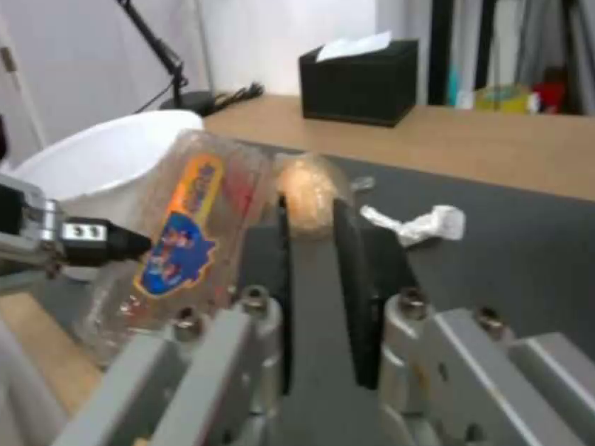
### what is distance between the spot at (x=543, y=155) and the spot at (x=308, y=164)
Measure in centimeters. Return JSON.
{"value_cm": 32.6}

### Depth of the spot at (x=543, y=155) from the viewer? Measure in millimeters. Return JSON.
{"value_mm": 469}

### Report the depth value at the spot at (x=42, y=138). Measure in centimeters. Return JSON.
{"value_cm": 97.8}

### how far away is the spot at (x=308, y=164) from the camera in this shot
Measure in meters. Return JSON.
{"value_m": 0.390}

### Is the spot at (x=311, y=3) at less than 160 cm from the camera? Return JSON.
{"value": true}

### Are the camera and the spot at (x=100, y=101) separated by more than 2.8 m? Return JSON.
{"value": false}

